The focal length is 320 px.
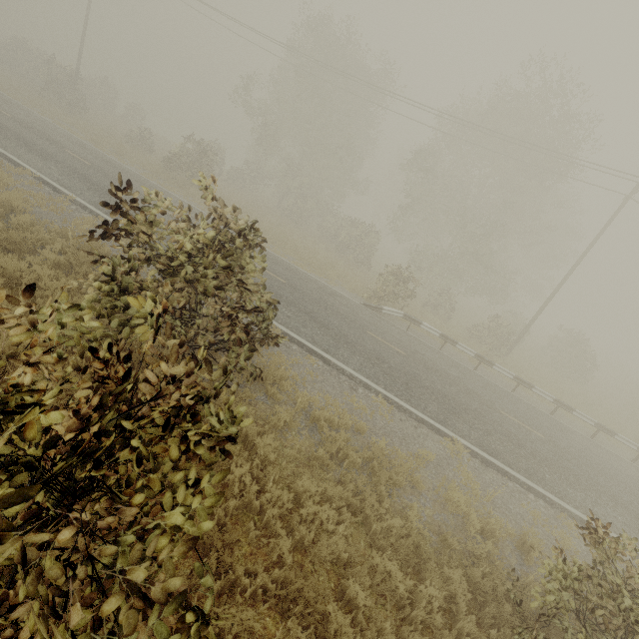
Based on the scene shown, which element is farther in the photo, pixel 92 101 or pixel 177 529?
pixel 92 101

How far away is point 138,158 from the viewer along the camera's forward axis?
2352cm

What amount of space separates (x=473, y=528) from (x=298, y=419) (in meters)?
4.20

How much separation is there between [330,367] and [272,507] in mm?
4850

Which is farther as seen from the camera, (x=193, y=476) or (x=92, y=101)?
(x=92, y=101)

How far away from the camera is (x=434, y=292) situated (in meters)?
25.2

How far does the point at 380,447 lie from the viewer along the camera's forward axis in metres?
7.11

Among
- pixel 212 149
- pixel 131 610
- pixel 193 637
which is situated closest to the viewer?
pixel 131 610

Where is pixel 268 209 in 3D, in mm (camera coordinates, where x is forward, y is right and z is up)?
(29812, -4798, 10295)

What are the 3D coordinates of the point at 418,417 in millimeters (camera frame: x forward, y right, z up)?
(9328, 2900, -2871)

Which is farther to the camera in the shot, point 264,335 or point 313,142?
point 313,142

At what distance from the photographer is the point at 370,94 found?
26.9 metres

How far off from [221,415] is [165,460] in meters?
0.56

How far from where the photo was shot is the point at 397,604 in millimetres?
4797

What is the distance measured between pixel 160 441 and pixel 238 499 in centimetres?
298

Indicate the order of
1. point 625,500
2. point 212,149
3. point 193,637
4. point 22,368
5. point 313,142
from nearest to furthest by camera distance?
point 22,368 → point 193,637 → point 625,500 → point 212,149 → point 313,142

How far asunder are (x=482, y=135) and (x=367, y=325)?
20.0 metres

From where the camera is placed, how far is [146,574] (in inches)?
69.7

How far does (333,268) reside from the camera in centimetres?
2028

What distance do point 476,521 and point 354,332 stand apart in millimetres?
7199

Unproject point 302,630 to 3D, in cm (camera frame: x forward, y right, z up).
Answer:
(366, -20, -357)

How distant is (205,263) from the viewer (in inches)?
187

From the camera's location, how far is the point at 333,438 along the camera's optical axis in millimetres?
6957
